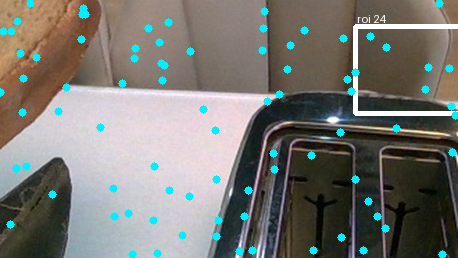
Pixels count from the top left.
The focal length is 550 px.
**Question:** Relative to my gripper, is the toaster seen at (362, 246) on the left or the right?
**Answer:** right

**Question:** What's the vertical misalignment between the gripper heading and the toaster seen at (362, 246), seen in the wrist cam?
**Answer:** 0.143 m down

